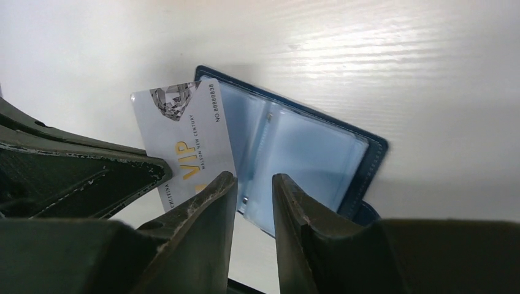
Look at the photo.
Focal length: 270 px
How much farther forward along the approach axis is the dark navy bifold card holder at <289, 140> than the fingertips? 0.04 metres.
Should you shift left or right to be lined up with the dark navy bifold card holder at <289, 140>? Right.
